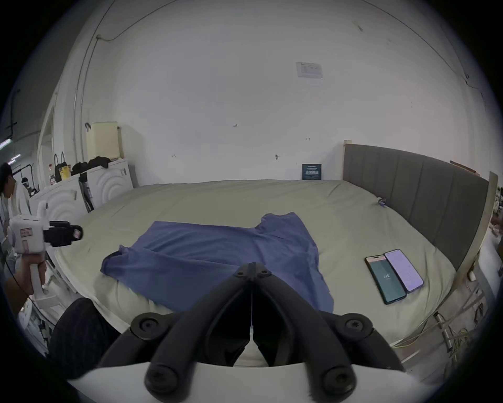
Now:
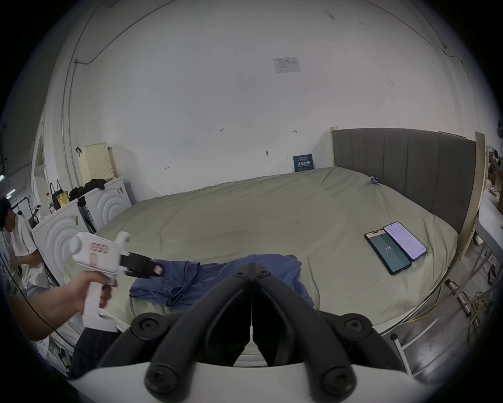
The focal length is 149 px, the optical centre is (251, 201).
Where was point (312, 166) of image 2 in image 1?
[320, 176]
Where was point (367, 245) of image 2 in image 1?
[365, 270]
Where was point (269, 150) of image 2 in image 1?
[279, 154]
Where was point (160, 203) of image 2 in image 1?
[161, 191]
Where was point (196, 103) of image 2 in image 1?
[212, 95]
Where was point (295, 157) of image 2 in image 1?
[304, 165]
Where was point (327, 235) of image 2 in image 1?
[327, 252]
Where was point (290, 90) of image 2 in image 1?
[309, 96]
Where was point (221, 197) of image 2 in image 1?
[224, 195]
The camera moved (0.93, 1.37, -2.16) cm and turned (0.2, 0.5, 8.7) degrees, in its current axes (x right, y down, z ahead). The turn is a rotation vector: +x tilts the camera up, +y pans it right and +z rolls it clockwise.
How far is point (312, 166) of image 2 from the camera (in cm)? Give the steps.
In image 1: (320, 176)
Lens distortion: too large to triangulate
Depth by eye ≈ 125.1 cm
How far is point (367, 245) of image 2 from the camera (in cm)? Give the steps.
In image 1: (365, 270)
Lens distortion: too large to triangulate
Depth by eye ≈ 32.2 cm
